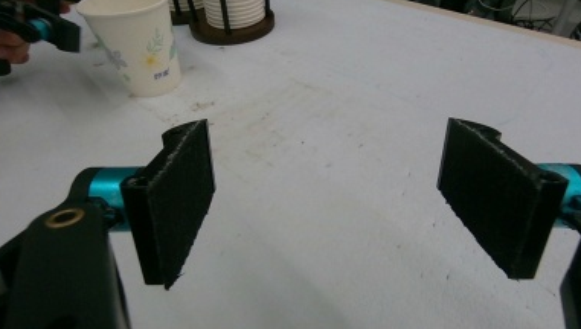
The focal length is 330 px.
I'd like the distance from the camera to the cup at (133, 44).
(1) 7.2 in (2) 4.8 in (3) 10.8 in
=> (3) 10.8 in
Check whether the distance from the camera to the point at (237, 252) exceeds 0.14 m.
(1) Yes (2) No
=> (1) Yes
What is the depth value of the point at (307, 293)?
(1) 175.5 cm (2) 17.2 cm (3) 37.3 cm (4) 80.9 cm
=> (2) 17.2 cm
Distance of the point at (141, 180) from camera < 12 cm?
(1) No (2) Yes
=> (2) Yes
